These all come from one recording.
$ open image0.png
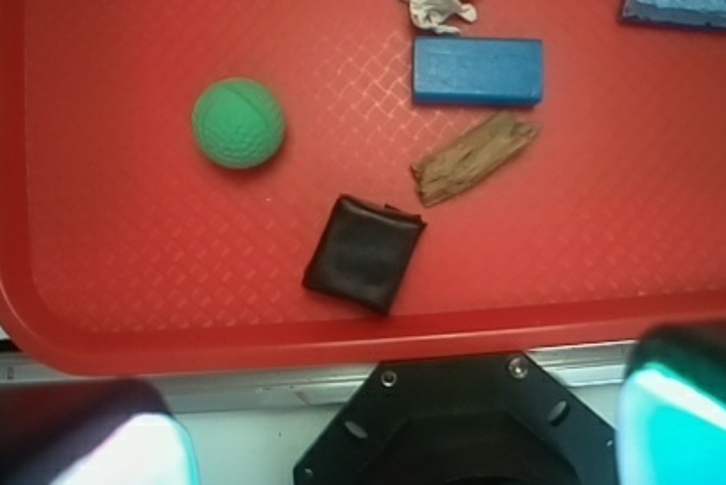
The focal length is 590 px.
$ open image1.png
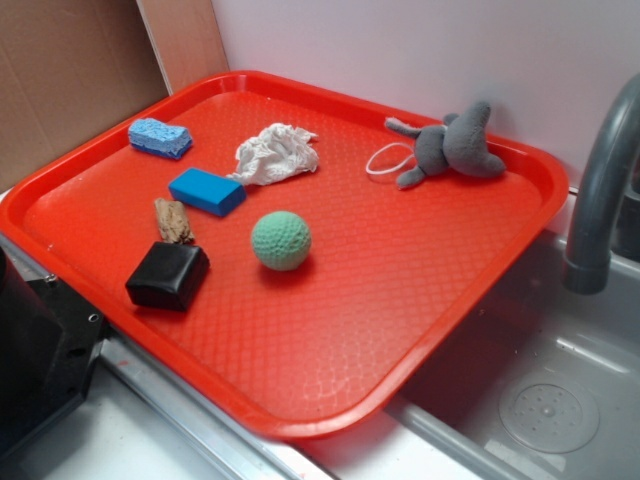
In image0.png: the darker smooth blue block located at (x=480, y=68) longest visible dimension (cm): 6.1
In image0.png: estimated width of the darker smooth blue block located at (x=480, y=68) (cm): 3.2
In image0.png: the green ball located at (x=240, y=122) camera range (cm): 26.1
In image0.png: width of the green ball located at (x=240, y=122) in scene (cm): 4.1
